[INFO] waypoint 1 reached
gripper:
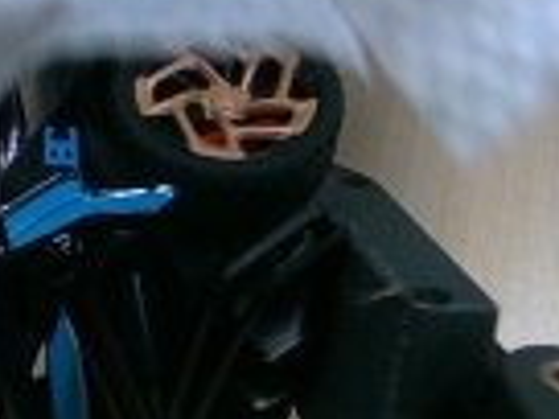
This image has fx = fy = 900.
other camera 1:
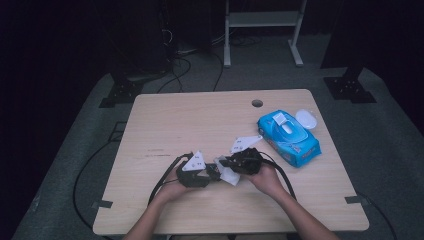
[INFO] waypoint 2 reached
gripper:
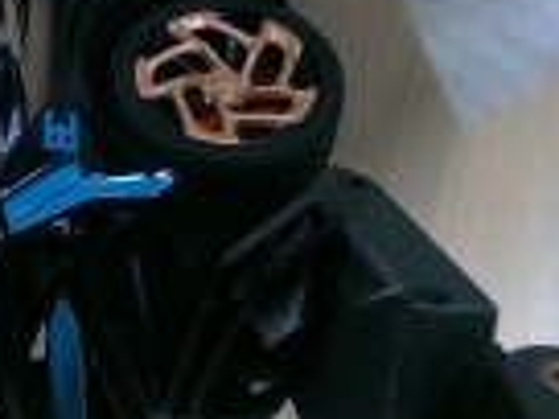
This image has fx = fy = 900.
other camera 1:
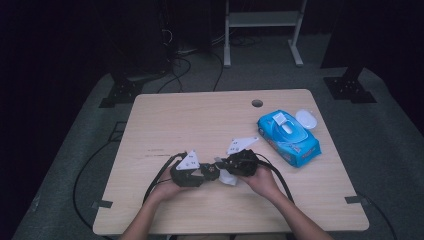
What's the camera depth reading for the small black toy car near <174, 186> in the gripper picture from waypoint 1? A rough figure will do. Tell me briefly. Depth: 81 mm.
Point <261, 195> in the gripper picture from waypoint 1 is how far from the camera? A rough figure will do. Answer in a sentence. Point <261, 195> in the gripper picture from waypoint 1 sits about 83 mm away.
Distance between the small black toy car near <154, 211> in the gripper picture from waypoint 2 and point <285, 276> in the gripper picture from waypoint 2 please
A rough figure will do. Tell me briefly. Roughly 14 mm.
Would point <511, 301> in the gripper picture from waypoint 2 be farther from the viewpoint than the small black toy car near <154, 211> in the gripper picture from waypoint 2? yep
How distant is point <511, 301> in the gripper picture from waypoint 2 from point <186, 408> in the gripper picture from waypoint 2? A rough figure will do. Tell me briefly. roughly 82 mm
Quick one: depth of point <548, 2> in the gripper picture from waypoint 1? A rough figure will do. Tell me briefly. Roughly 95 mm from the viewpoint.
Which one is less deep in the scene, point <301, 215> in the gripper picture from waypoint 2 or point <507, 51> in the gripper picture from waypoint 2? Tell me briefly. Closer: point <301, 215> in the gripper picture from waypoint 2
